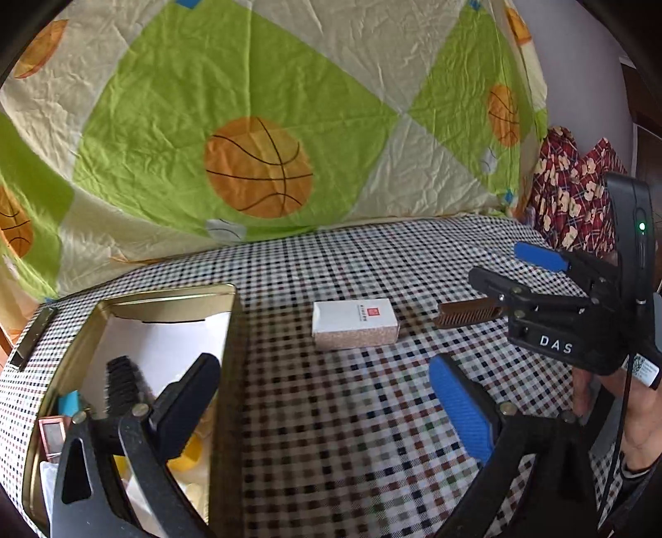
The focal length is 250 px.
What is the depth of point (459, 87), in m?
0.318
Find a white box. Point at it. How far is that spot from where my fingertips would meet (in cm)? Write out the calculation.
Where the fingertips would meet: pixel (323, 348), depth ≈ 13.1 cm
White box: pixel (366, 322), depth ≈ 22.1 cm
Ahead = object depth - fingertip depth = 22.1 - 13.1 = 9.0 cm
Right of the fingertips ≈ 3.9 cm
Down from the fingertips ≈ 0.0 cm
Distance = √(ahead² + right² + down²) = √(9.0² + 3.9² + 0.0²) = 9.8 cm
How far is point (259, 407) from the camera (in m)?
0.181
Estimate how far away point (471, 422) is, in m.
0.067
